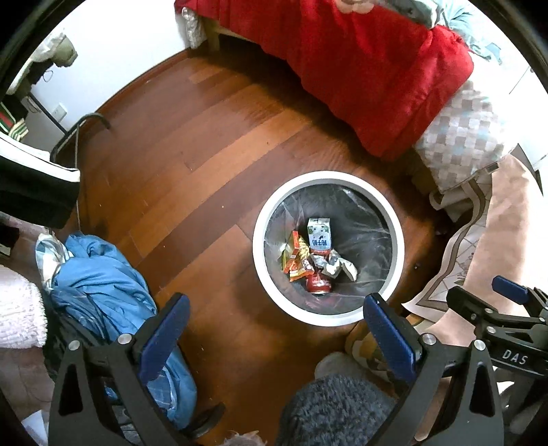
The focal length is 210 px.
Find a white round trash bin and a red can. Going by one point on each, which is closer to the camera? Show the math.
White round trash bin: pixel (262, 220), depth ~ 30.7 cm
Red can: pixel (319, 285), depth ~ 47.4 cm
Depths: 30.7 < 47.4
Closer to the camera: white round trash bin
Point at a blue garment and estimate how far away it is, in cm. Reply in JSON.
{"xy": [103, 274], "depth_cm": 33.9}
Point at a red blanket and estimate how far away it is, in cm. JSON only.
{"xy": [360, 69], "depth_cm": 40.1}
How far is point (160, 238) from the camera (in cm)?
57.4
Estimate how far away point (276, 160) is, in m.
0.64
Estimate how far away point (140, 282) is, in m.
0.49
